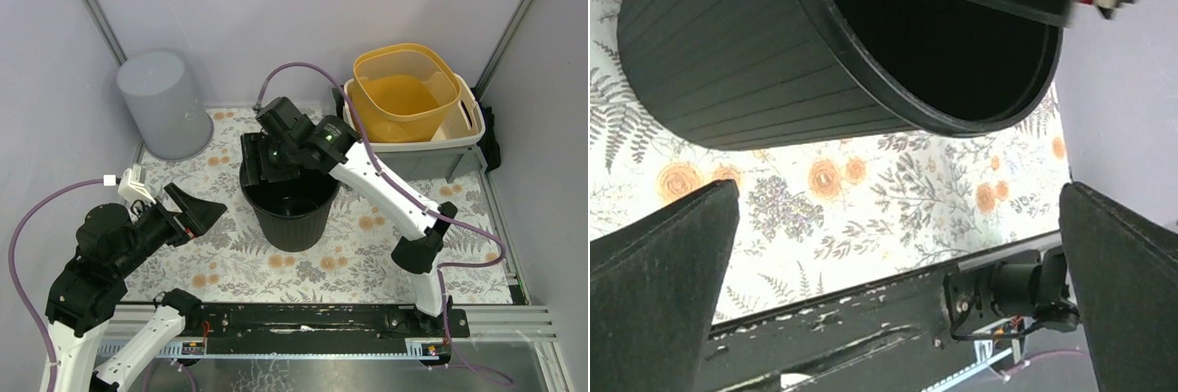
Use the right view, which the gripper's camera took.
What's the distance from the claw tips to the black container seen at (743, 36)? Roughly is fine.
That's about 7 in.
